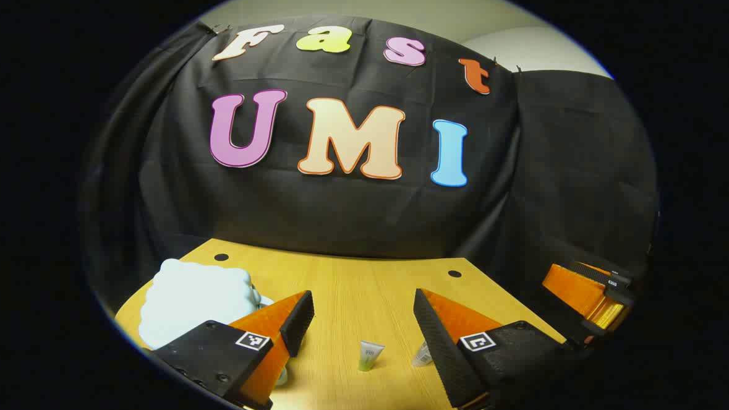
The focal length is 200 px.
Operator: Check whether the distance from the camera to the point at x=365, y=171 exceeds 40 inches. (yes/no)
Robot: No
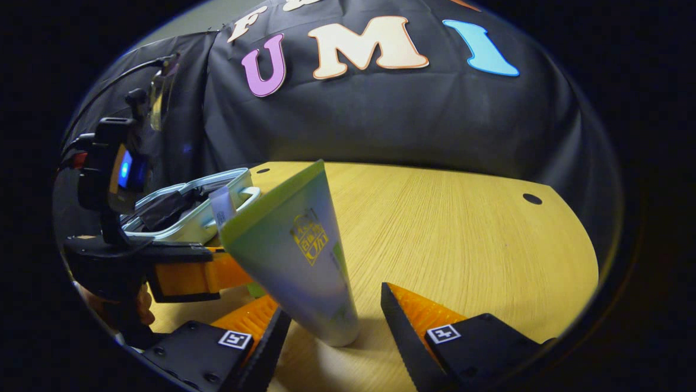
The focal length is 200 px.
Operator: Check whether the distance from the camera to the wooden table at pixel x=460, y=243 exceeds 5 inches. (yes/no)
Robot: Yes
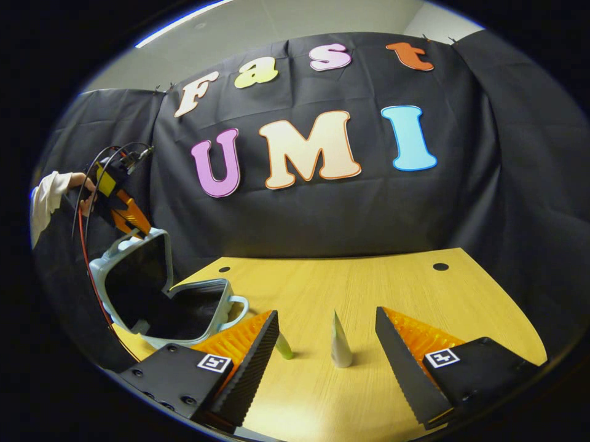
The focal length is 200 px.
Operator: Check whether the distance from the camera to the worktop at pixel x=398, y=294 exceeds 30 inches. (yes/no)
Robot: No
